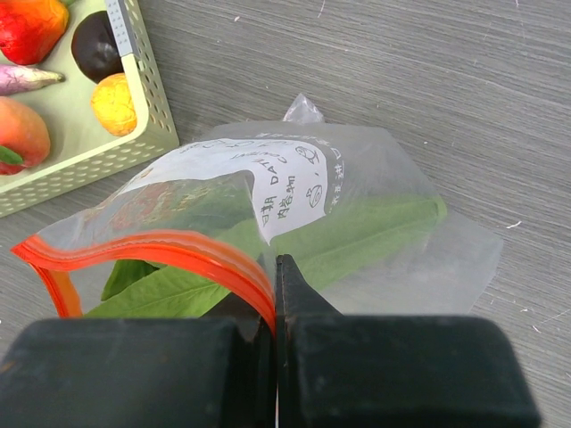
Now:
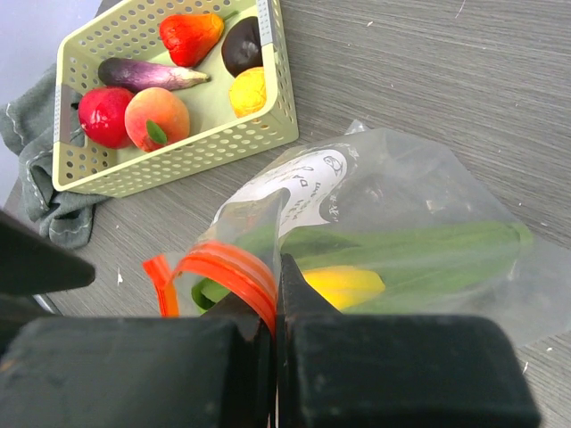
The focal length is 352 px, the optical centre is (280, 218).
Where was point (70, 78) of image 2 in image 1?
out of view
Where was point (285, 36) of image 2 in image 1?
[147, 31]
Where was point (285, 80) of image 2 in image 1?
[154, 85]
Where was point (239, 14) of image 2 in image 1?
[86, 2]
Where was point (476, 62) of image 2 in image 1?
[341, 64]
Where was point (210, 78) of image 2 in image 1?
[63, 78]
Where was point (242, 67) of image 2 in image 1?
[101, 71]
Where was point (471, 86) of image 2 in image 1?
[339, 87]
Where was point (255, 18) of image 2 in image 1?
[106, 15]
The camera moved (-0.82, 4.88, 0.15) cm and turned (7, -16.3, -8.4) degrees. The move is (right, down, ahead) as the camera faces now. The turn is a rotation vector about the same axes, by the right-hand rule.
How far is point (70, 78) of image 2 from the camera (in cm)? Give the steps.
In image 1: out of view, so can't triangulate
Depth ≈ 43.9 cm
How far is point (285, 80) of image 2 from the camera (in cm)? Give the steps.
In image 1: (154, 85)
Lens distortion: small
With the camera's turn undone = (154, 85) rotated by (-7, 16.3, 8.4) degrees = (277, 129)
Parallax in y = 129 − 80 = 49 px
Pixels from centre = 129 − 218 = -89 px
Depth = (focal length × move down − pixels from centre × move ahead) ÷ parallax = (352 × 4.88 − (-89) × 0.15) ÷ 49 = (1717.76 − (-13.35)) ÷ 49 = 1731.11 ÷ 49 = 35.3 cm
